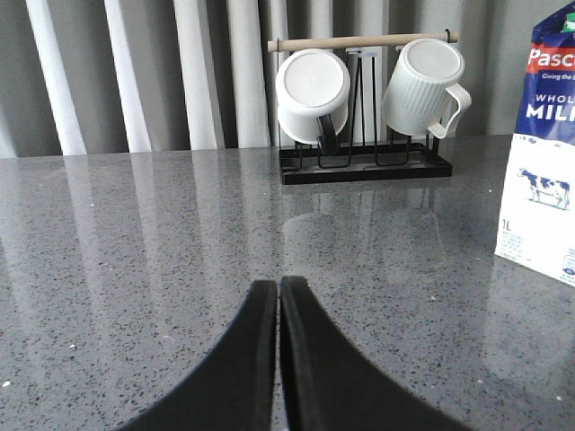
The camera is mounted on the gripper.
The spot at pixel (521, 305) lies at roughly 318 millimetres from the camera.
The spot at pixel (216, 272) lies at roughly 379 millimetres from the camera.
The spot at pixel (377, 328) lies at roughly 301 millimetres from the camera.
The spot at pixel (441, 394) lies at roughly 245 millimetres from the camera.
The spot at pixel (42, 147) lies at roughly 803 millimetres from the camera.
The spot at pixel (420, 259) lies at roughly 387 millimetres from the camera.
